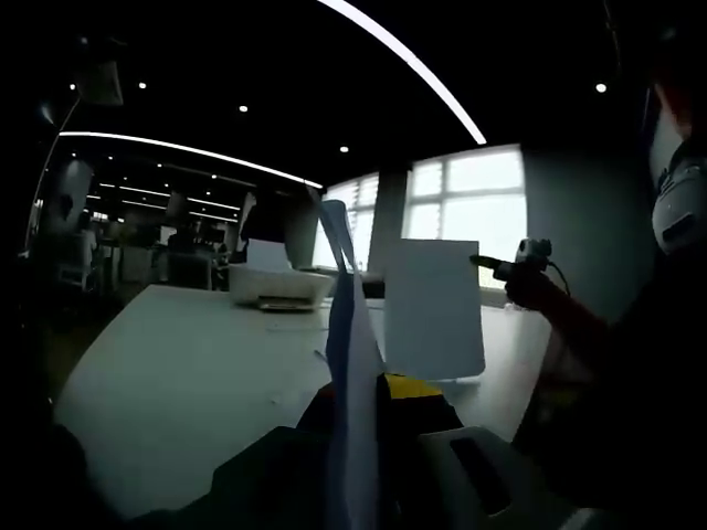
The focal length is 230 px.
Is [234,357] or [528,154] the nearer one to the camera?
[234,357]

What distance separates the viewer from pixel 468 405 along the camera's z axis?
0.293 m

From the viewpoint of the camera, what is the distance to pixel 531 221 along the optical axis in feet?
7.015

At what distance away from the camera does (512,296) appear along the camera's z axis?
1.549 ft

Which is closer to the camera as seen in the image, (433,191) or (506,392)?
(506,392)

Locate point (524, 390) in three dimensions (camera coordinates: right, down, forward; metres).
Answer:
(0.284, 0.233, 0.323)

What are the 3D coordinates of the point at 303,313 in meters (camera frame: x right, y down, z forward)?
(-0.273, 0.183, 0.874)

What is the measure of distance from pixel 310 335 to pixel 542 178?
2.853 meters

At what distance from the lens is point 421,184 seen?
3304mm

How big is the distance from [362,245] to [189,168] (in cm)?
426.0

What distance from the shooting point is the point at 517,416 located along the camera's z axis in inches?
9.44

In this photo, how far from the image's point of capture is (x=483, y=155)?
8.614 ft

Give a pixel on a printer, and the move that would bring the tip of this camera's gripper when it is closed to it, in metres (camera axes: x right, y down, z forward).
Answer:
(280, 286), offset (-0.371, 0.031, 0.760)

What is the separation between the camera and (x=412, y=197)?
3.401 m

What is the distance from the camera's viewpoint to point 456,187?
2.885 metres

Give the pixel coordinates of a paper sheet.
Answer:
[352,363]

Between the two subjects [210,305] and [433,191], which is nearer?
[210,305]

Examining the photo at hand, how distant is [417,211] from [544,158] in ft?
6.500

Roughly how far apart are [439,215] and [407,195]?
2.149 ft
